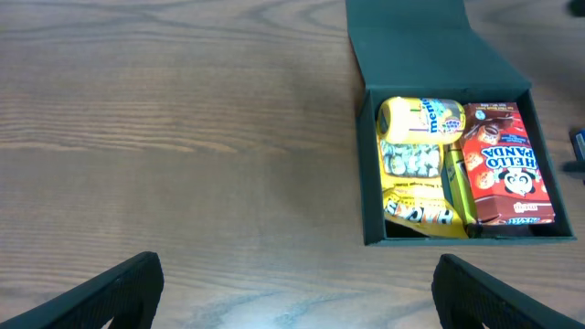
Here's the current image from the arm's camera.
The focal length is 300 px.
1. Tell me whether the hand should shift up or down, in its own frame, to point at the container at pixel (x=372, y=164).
Down
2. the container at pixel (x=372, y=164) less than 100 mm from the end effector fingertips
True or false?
False
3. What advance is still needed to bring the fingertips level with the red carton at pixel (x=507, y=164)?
220 mm
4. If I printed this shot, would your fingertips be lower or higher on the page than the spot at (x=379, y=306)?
Higher
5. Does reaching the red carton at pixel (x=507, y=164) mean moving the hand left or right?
Right
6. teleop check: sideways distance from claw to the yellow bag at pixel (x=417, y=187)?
Right by 147 mm
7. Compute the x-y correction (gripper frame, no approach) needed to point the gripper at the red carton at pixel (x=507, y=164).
Right by 234 mm, then down by 70 mm
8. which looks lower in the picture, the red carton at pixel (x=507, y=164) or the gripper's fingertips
The gripper's fingertips
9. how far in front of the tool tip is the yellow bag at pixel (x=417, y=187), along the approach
237 mm
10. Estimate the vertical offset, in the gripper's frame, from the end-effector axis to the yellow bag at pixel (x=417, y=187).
Down by 109 mm
